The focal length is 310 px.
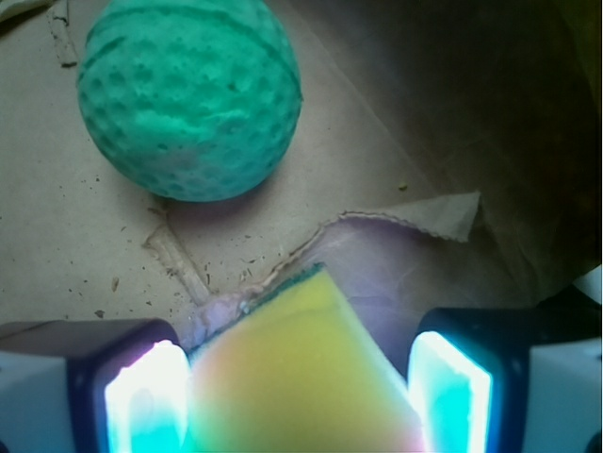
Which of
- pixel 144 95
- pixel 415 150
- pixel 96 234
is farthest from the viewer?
pixel 415 150

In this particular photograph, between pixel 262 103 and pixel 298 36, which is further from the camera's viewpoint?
pixel 298 36

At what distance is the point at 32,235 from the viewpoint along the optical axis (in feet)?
0.228

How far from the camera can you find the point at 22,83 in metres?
0.076

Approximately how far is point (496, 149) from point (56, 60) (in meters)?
0.130

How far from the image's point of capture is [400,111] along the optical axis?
98 millimetres

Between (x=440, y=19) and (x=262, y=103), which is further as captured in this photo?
(x=440, y=19)

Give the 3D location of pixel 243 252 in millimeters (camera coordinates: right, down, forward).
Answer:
(-12, 6, 83)

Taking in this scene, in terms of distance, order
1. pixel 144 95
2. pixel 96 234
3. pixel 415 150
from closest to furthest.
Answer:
pixel 144 95, pixel 96 234, pixel 415 150

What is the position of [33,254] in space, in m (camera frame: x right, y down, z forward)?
(-0.059, 0.005, 0.069)

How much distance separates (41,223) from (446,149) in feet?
0.370

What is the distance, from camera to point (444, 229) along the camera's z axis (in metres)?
0.087

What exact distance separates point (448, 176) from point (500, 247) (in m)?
0.026

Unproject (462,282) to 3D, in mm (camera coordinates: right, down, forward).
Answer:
(49, 15, 85)

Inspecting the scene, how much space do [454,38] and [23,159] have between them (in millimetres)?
123

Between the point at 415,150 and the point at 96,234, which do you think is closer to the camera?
the point at 96,234

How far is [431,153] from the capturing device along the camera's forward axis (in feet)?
0.311

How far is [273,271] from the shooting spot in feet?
0.273

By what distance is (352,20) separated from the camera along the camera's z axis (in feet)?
0.323

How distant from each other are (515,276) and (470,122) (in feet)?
0.157

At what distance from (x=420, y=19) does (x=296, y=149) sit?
2.16 inches

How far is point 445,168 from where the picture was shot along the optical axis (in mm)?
94

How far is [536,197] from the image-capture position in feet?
0.285
